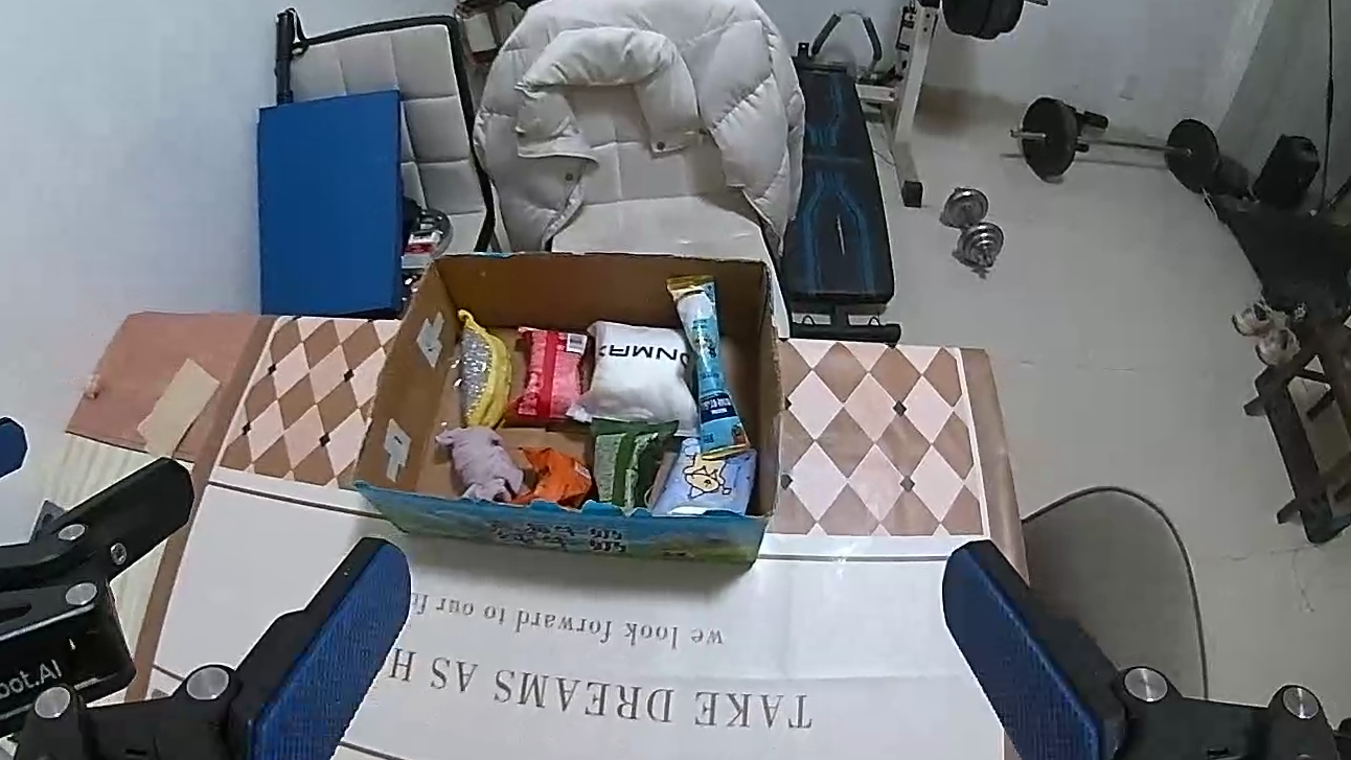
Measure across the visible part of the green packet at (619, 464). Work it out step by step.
Physical span ≈ 5.6 cm
Edges: (592, 464), (660, 466)
Span in pixels = √((660 − 592)² + (466 − 464)²) = 68 px
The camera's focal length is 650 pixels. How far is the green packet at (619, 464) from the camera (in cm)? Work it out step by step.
Depth = focal length × physical span ÷ span in pixels = 650 × 5.6 ÷ 68 = 53.5 cm
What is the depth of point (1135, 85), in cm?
187.3
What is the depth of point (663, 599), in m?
0.508
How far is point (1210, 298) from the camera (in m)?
1.625
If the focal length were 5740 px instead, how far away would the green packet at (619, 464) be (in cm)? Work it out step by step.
Depth = focal length × physical span ÷ span in pixels = 5740 × 5.6 ÷ 68 = 472.7 cm
